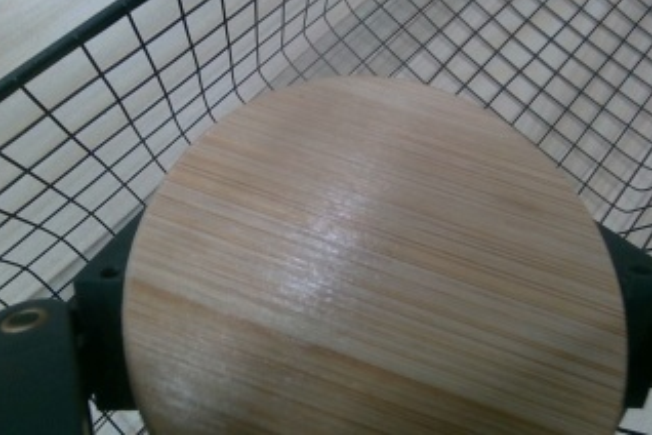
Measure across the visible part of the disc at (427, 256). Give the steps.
Actual span: about 7.1 cm
Edges: (132, 256), (607, 256)
Span in the image = 607 - 132 = 475 px
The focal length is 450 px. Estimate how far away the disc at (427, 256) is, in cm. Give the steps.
Depth = focal length * actual span / span in the image = 450 * 7.1 / 475 = 6.7 cm
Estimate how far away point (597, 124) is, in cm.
19.4
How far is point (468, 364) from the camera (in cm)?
6.0
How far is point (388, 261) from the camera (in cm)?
6.5
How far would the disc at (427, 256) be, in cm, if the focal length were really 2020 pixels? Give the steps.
Depth = focal length * actual span / span in the image = 2020 * 7.1 / 475 = 30.2 cm
